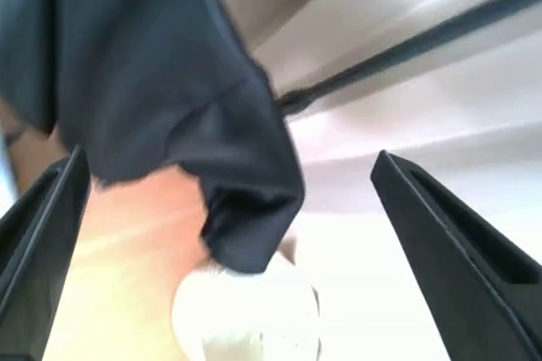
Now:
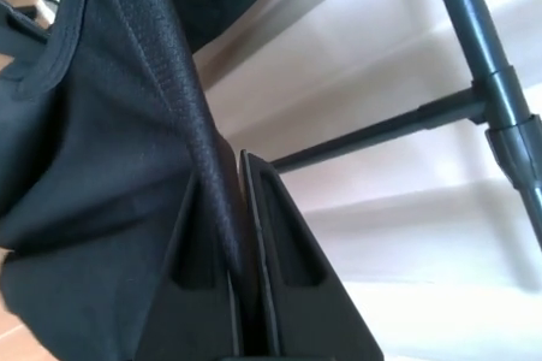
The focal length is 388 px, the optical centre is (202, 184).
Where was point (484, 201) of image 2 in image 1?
out of view
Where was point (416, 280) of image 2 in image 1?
[522, 223]
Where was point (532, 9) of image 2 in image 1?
out of view
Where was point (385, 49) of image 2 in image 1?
out of view
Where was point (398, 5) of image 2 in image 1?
out of view
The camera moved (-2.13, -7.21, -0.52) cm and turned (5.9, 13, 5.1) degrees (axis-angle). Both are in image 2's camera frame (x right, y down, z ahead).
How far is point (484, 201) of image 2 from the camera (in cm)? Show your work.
In image 1: out of view, so can't triangulate
Depth: about 47.8 cm
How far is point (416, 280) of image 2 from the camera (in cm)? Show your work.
In image 1: (522, 223)
Lens distortion: too large to triangulate
Depth: about 58.3 cm
